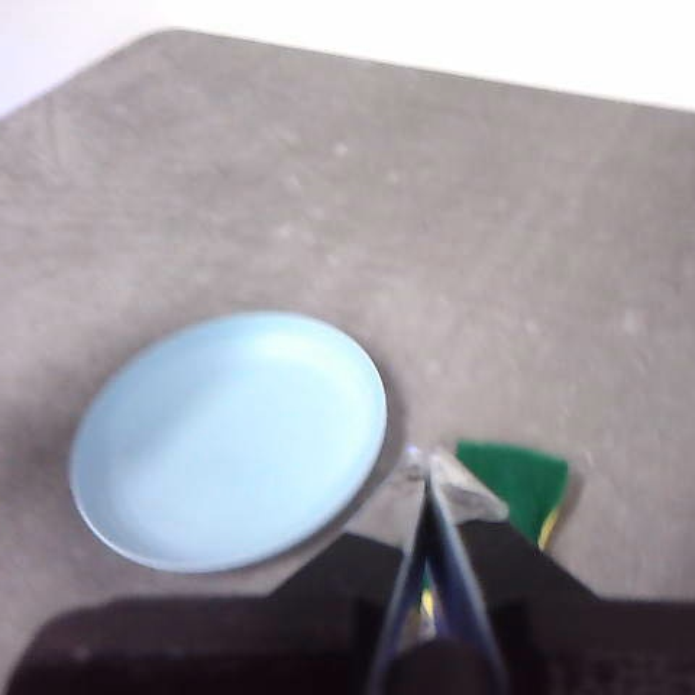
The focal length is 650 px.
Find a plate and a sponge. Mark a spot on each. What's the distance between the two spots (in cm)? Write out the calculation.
Plate: pixel (229, 435), depth: about 44.2 cm
Sponge: pixel (519, 475), depth: about 37.7 cm
Gap across the image: about 18.7 cm
Depth gap = 44.2 - 37.7 = 6.5 cm
Straight-line distance = sqrt(gap across the image^2 + depth gap^2) = sqrt(18.7^2 + 6.5^2) = 19.8 cm
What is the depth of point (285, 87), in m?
0.80
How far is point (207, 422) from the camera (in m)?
0.45
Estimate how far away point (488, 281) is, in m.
0.54
